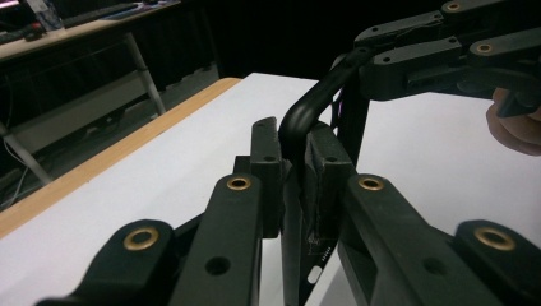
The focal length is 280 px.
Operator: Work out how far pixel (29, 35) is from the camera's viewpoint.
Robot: 1053 millimetres
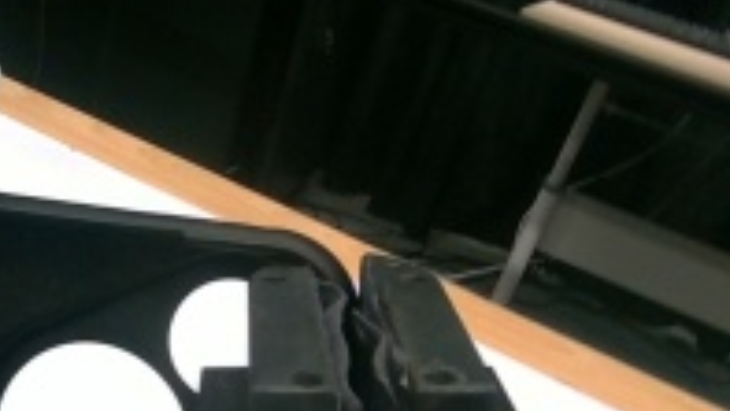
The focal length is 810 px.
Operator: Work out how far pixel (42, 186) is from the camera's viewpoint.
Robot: 474 millimetres
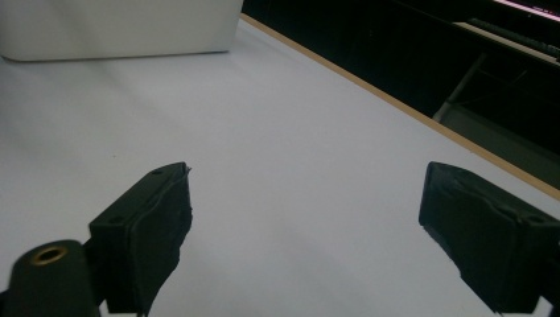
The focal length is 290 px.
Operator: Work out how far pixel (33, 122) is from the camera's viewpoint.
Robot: 216 millimetres
